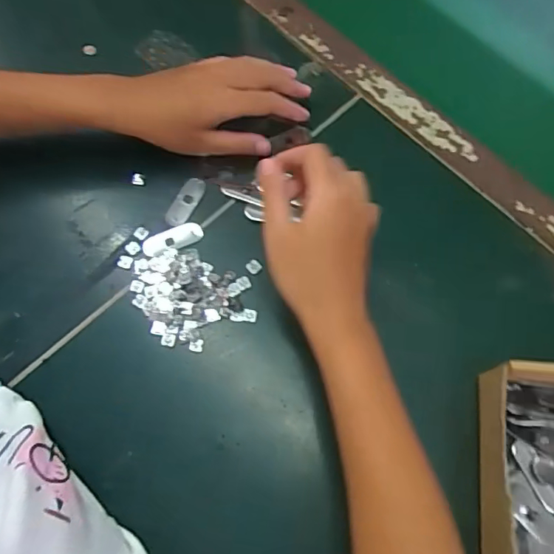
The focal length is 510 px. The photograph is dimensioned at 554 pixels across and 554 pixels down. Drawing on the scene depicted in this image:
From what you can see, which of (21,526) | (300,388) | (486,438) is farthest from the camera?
(300,388)

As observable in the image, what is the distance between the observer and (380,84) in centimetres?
50.1

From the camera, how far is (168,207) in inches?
17.65

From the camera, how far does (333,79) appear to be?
50.2 cm

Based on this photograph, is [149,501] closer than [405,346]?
Yes

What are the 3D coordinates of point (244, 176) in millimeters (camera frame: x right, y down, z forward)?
(-29, -90, 459)

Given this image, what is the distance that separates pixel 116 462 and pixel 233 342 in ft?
0.40

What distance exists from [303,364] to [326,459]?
72mm

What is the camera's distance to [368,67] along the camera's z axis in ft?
1.65

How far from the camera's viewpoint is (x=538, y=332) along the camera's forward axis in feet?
1.40

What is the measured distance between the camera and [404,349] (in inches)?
16.91

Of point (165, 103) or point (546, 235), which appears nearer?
point (165, 103)

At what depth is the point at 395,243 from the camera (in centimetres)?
43.0

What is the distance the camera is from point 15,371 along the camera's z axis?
39.4 cm

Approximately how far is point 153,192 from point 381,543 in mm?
324

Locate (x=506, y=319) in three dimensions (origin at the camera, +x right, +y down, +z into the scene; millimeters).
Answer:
(190, 35, 426)

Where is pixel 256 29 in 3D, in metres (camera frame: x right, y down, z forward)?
(-0.021, -0.254, 0.527)

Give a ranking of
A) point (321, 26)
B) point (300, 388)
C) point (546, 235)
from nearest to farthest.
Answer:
point (300, 388), point (546, 235), point (321, 26)

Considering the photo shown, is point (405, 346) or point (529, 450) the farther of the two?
point (405, 346)

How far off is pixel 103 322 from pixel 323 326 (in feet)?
0.62

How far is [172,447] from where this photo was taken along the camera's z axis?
38.4 centimetres

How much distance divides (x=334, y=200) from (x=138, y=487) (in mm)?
247

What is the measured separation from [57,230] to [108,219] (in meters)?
0.04
